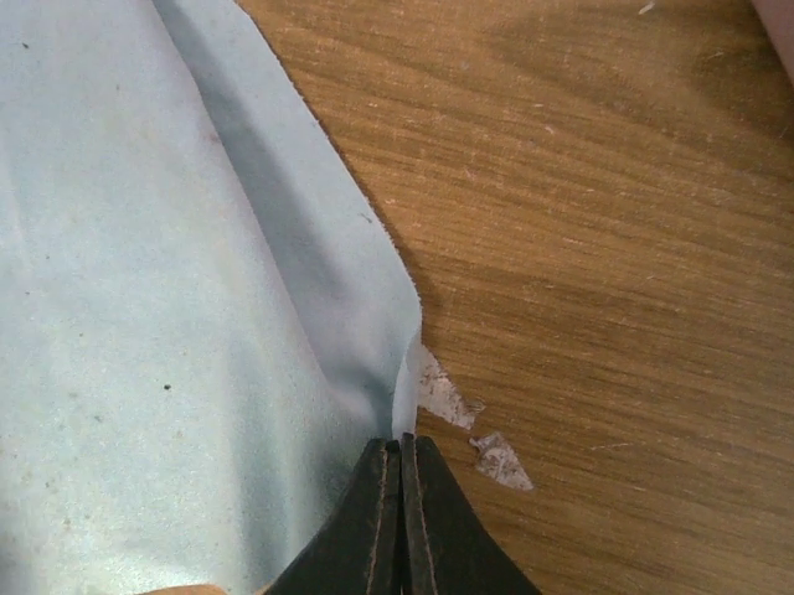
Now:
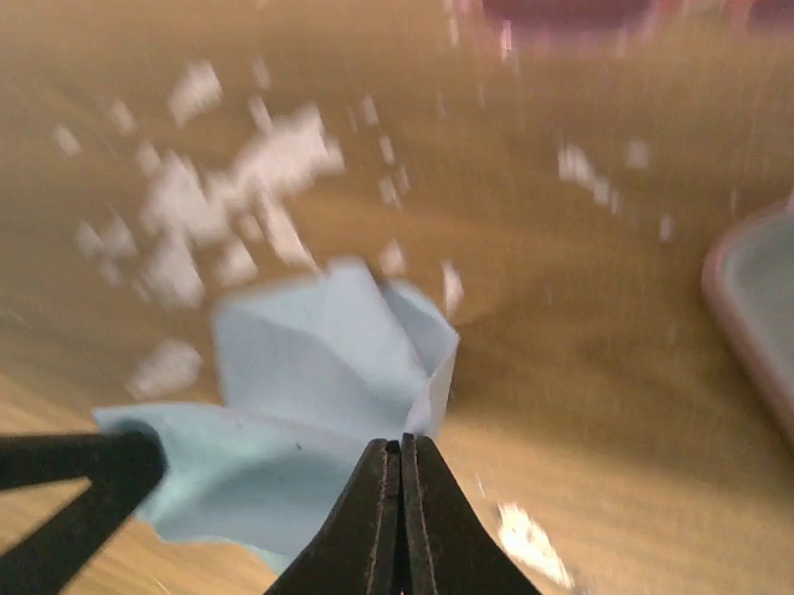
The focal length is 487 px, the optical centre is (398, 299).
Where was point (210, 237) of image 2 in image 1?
out of view
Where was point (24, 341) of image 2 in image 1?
out of view
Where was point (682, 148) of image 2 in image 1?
out of view
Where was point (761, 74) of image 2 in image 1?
out of view
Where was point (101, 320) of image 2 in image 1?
out of view
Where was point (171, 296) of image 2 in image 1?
out of view
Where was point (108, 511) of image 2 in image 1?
moved
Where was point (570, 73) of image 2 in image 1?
out of view
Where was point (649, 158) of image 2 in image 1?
out of view
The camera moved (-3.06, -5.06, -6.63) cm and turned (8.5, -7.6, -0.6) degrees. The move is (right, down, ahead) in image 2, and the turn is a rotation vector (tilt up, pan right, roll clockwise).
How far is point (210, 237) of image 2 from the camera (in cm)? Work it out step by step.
Same point in image 1: out of view, so can't triangulate
Depth ≈ 20.1 cm
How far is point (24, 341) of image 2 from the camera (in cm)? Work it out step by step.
Same point in image 1: out of view, so can't triangulate
Depth ≈ 22.4 cm
